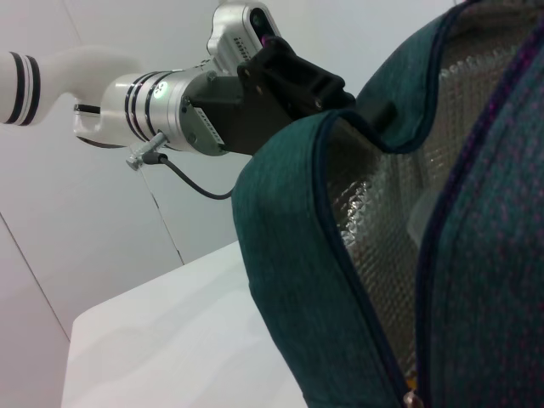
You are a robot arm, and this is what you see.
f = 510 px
For this image, determine the depth of pixel 43,352. In centimeters, please. Roughly is fine. Say it as you would aloud.

One hundred forty centimetres.

Can you see whether pixel 71,309 or pixel 124,103 is farther from the camera?

Pixel 71,309.

Okay, pixel 212,91 versus pixel 112,222: which one's closer to the camera?

Pixel 212,91.

Are the camera and pixel 99,227 separated by more than 300 centimetres? (yes/no)

No.

If I'm looking through this camera, how far away is pixel 34,194? In centimeters, please. Roughly is fine. Say it as you would aloud.

One hundred thirty centimetres.

